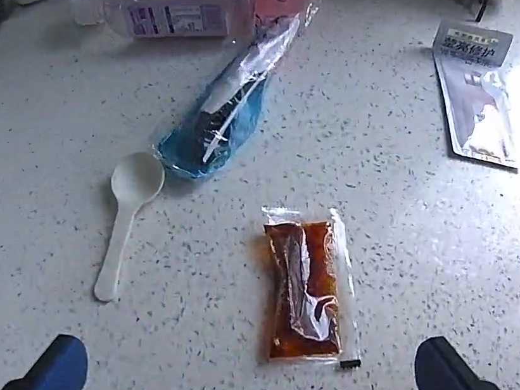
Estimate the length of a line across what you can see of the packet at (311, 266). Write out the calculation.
True size ≈ 7.5 cm
Opposite edges: (310, 216), (314, 360)
Size in the image = √((314 - 310)² + (360 - 216)²) = 144 px
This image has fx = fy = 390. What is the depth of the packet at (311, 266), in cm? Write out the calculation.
Distance from the camera = focal length × true size / size in the image = 390 × 7.5 / 144 = 20.3 cm
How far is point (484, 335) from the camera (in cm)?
18.0
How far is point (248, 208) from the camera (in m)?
0.209
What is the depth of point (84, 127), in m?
0.232
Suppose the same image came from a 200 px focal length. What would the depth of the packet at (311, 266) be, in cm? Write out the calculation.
Distance from the camera = focal length × true size / size in the image = 200 × 7.5 / 144 = 10.4 cm
